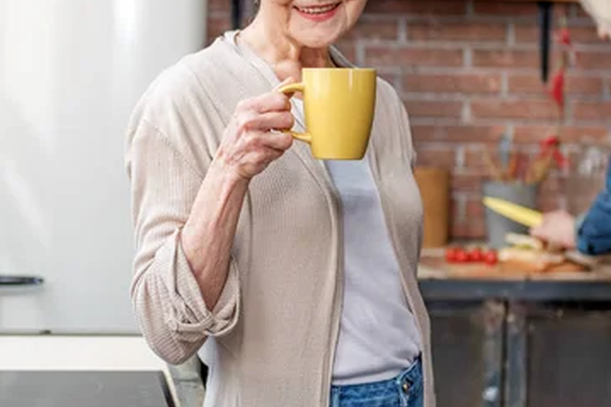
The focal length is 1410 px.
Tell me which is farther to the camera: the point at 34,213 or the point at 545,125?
the point at 545,125

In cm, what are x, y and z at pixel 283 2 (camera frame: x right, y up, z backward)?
(-2, 22, -155)

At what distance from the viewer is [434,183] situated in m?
3.54

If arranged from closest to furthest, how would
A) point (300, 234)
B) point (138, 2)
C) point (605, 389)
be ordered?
point (300, 234), point (138, 2), point (605, 389)

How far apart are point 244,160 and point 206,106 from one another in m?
0.20

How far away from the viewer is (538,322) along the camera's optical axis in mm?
3200

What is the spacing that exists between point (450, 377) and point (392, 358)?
1.68 meters

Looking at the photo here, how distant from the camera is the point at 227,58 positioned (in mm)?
1575

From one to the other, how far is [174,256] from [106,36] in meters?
1.12

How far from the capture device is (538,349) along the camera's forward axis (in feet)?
10.5

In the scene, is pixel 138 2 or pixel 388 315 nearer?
pixel 388 315

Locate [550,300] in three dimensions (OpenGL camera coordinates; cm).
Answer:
(55, -22, -319)

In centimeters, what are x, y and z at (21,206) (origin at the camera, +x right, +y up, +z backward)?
(-50, -1, -244)

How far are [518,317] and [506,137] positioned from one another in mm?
696

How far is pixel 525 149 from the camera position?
3748mm

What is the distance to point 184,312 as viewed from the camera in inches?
54.7

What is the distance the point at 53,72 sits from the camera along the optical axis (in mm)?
2409

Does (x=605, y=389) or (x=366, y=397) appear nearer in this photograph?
(x=366, y=397)

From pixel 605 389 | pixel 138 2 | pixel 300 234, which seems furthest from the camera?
pixel 605 389

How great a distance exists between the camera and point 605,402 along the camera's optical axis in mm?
3246

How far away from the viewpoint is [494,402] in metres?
3.21

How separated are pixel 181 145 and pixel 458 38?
7.67 ft

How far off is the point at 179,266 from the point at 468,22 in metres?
2.45
